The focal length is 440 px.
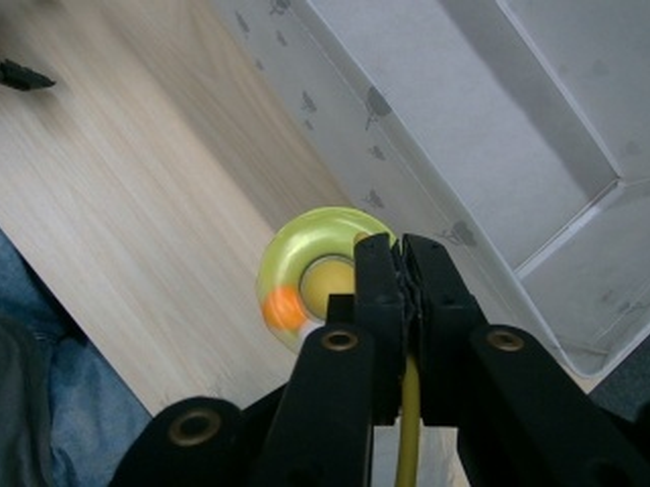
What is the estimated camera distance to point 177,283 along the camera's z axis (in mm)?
424

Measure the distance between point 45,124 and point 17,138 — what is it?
27 mm

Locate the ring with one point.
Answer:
[319,276]

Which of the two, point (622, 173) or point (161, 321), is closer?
point (161, 321)

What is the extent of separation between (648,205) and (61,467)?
1.952ft

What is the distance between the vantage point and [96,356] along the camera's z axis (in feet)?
1.479

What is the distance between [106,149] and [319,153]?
0.199 meters

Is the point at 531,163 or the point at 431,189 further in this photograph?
the point at 531,163

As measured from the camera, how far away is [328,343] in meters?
0.074

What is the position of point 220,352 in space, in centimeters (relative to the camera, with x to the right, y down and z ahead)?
(-9.8, 10.3, 42.4)

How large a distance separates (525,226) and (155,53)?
41.4 cm

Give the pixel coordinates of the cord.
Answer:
(409, 427)

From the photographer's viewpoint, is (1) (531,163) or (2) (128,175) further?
(1) (531,163)

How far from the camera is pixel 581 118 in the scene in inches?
18.62

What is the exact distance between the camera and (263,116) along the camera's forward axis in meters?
0.443

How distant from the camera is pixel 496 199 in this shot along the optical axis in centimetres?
45.9

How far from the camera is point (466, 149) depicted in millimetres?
458

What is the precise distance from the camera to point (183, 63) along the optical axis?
43.8 centimetres

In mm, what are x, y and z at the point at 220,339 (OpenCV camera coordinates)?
(-98, 91, 425)
